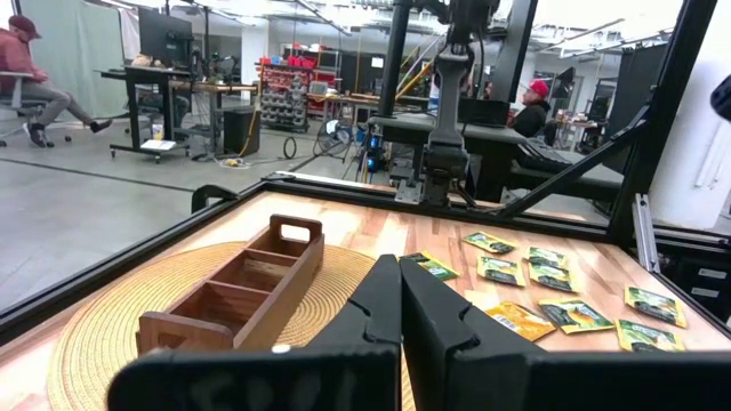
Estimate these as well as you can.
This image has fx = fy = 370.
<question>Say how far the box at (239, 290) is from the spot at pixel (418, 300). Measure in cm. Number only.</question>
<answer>30.8</answer>
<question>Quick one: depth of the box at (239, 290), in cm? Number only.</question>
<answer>35.0</answer>
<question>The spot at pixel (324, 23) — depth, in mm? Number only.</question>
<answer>4438</answer>
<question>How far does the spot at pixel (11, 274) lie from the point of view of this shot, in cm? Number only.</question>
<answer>173.2</answer>
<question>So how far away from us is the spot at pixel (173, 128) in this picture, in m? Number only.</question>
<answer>3.693</answer>
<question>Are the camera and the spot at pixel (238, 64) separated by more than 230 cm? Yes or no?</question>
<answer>yes</answer>
